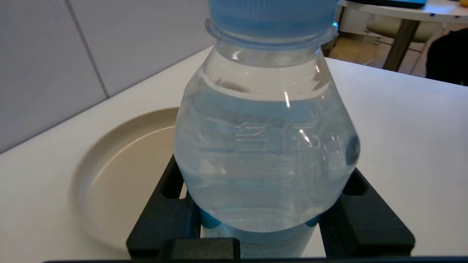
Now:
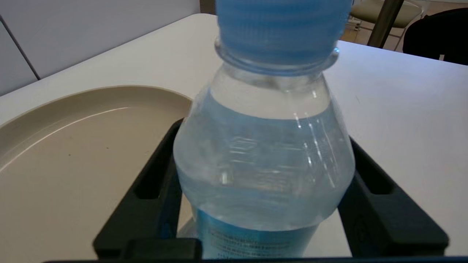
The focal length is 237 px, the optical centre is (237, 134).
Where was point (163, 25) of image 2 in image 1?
[199, 50]
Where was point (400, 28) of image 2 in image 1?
[420, 43]
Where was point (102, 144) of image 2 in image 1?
[165, 150]
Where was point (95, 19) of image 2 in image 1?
[149, 50]
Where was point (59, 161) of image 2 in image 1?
[136, 162]
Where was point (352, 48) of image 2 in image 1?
[364, 70]
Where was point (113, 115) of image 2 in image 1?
[170, 129]
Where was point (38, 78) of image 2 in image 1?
[107, 96]
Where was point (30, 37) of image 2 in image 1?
[105, 67]
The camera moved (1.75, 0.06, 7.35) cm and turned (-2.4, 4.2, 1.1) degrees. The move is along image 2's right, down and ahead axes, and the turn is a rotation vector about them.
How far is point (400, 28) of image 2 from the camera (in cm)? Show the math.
In image 1: (420, 43)
Lens distortion: small
Without the rotation = (420, 43) rotated by (2.4, -4.2, -1.1) degrees = (395, 33)
Disparity in x = 395 - 400 = -5 px, too small to triangulate
Depth ≈ 159.3 cm
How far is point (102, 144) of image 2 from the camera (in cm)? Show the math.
In image 1: (165, 150)
Lens distortion: small
Without the rotation = (165, 150) rotated by (2.4, -4.2, -1.1) degrees = (146, 142)
Disparity in x = 146 - 102 = 44 px
Pixels from centre = 146 - 237 = -91 px
Depth = (focal length × move right - pixels from centre × move ahead) / disparity = (237 × 1.75 - (-91) × 7.35) / 44 = (414.75 - (-668.85)) / 44 = 1083.6 / 44 = 24.6 cm
